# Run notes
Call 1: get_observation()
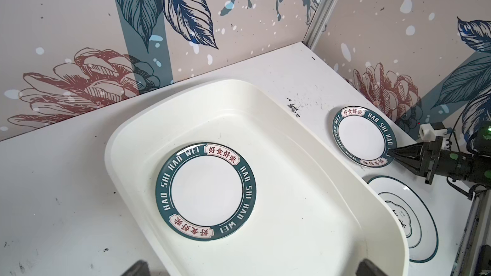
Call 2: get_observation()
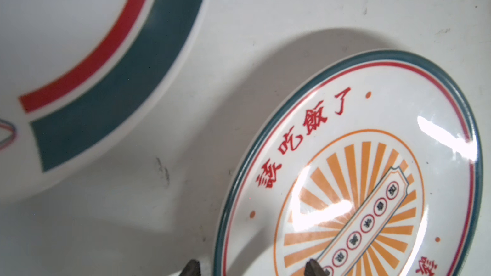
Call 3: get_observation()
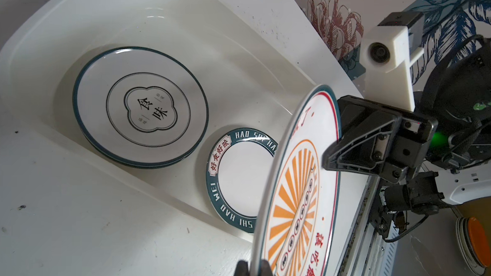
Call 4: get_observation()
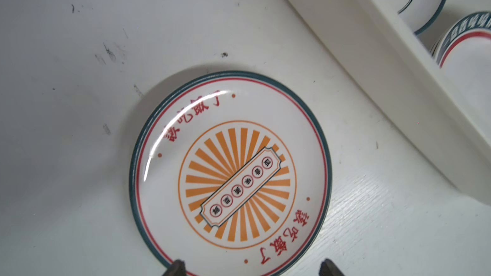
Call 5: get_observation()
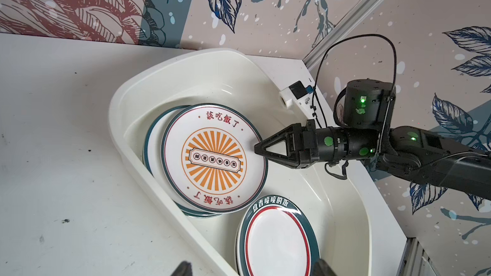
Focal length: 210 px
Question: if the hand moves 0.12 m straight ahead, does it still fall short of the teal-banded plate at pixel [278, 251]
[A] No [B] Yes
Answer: B

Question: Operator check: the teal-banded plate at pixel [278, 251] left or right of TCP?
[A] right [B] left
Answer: A

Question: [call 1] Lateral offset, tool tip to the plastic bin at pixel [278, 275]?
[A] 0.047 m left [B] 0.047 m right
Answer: B

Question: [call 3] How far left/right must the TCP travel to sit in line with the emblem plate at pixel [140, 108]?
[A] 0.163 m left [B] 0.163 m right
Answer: A

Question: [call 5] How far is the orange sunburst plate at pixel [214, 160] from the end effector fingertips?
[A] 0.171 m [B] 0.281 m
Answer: B

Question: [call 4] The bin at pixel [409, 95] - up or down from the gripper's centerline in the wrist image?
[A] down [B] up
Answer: B

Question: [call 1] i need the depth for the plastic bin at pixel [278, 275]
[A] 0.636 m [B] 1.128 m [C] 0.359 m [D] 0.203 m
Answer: C

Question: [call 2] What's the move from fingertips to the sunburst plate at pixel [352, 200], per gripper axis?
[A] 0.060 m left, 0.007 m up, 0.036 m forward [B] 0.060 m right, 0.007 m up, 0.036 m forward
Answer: B

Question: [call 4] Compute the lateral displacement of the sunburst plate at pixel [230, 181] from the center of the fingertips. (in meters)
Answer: 0.018 m left

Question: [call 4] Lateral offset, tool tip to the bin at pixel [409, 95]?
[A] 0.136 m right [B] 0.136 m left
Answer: A

